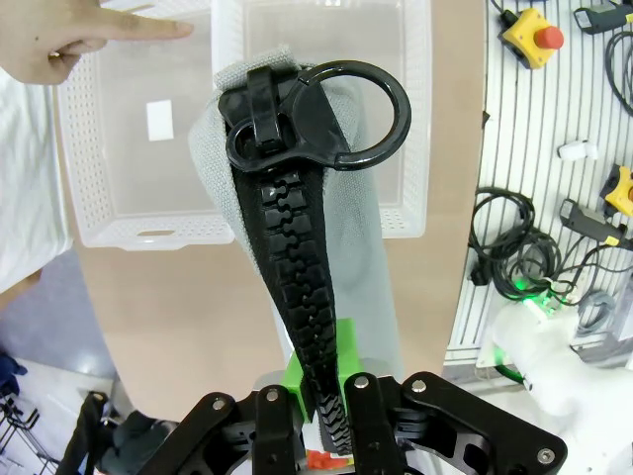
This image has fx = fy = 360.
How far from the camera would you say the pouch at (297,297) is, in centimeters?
11.2 cm
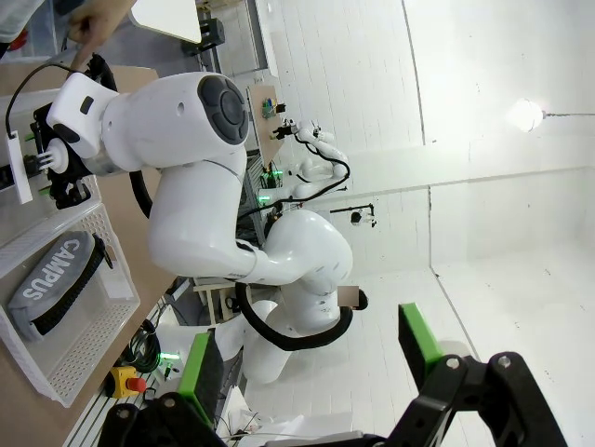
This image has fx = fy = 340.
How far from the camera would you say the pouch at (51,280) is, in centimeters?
40.9 cm
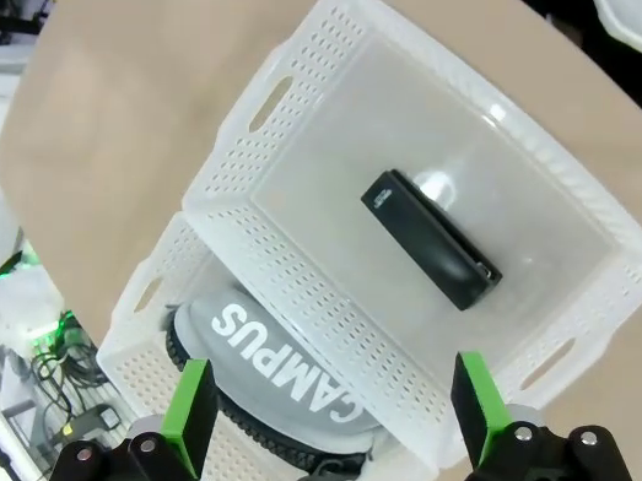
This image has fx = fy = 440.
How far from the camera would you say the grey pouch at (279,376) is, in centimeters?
36.1 cm
